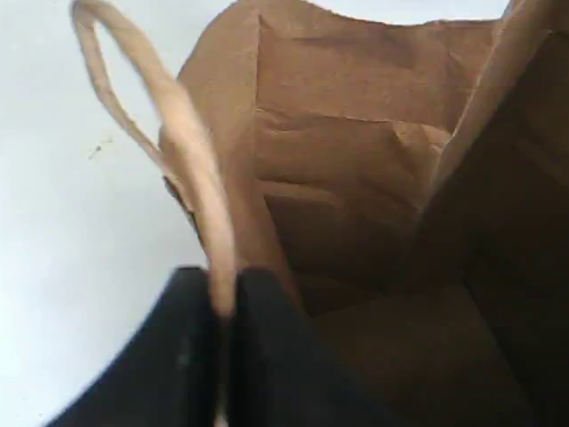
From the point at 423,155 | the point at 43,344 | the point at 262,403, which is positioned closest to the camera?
the point at 262,403

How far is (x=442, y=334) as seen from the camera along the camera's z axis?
1.343ft

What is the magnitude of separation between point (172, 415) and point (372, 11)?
0.557 metres

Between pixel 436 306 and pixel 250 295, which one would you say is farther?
pixel 436 306

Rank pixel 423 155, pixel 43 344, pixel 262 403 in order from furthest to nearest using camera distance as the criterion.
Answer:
pixel 43 344
pixel 423 155
pixel 262 403

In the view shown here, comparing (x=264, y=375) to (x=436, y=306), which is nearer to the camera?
(x=264, y=375)

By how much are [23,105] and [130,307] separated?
0.176m

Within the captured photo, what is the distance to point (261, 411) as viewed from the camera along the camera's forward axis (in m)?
0.082

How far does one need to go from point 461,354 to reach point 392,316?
0.118 ft

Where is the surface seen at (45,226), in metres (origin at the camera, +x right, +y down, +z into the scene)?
(-0.146, 0.008, 0.486)

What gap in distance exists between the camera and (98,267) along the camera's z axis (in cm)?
47.3

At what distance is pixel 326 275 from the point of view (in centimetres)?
39.0

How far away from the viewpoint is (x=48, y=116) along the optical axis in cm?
53.5

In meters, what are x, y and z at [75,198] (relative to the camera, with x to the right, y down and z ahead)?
(-0.131, -0.009, 0.498)

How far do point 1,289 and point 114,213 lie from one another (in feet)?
0.262

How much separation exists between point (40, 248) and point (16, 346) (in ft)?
0.204

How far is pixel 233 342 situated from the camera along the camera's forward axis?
0.106 metres

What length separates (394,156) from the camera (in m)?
0.315

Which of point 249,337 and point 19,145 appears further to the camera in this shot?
point 19,145

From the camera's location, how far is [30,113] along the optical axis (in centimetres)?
53.5

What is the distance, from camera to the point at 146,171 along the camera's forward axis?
1.680 ft

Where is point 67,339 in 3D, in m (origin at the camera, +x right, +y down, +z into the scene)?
(-0.120, 0.069, 0.447)

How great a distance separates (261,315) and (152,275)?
1.245 ft
